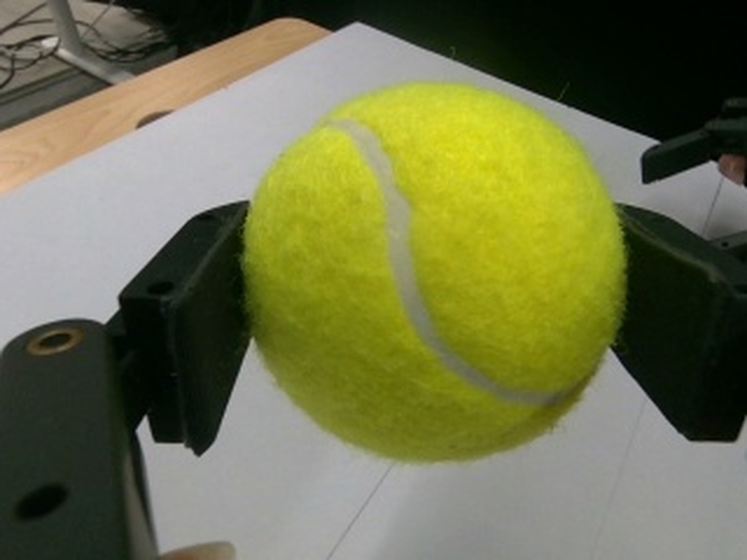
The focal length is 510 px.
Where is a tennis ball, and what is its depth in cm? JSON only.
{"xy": [435, 260], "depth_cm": 5.9}
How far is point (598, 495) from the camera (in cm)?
23.5
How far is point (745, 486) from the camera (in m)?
0.247
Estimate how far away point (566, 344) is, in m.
0.064
